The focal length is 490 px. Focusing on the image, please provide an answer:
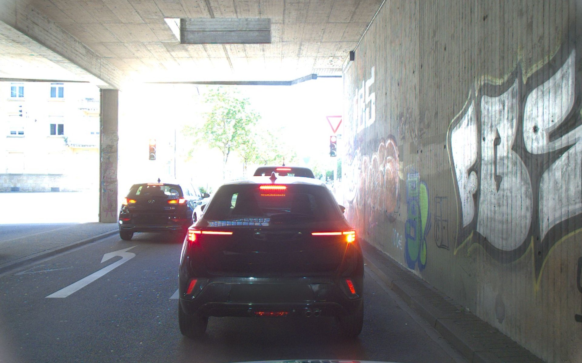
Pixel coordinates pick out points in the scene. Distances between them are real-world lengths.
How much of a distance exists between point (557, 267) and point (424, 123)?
3.71 metres

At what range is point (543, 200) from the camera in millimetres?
4095

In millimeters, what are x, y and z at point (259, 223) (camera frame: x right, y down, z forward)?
(-327, 380, 4368)

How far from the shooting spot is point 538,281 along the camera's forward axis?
4.16m

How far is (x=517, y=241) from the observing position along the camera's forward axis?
4.51 meters

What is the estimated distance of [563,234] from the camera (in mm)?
3806

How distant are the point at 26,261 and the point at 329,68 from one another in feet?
34.2

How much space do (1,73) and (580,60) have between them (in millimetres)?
9013

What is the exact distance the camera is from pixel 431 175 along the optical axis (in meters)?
7.00

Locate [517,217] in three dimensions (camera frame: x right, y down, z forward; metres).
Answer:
(2.05, 0.34, 4.53)

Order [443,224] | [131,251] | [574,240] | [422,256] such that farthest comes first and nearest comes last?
[131,251], [422,256], [443,224], [574,240]

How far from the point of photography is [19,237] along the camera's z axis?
12463 mm

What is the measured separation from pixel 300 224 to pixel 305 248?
209 millimetres

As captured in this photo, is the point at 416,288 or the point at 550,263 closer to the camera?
the point at 550,263

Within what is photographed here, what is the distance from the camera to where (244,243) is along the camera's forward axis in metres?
4.35

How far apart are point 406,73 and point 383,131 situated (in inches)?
75.7

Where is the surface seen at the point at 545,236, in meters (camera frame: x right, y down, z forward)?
(2.05, 0.45, 4.01)

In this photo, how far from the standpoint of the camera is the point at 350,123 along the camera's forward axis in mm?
14375

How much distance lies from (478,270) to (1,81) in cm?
832

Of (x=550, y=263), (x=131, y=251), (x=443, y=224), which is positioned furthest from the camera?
(x=131, y=251)

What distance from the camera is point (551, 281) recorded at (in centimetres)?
395

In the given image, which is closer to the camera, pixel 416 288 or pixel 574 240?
pixel 574 240
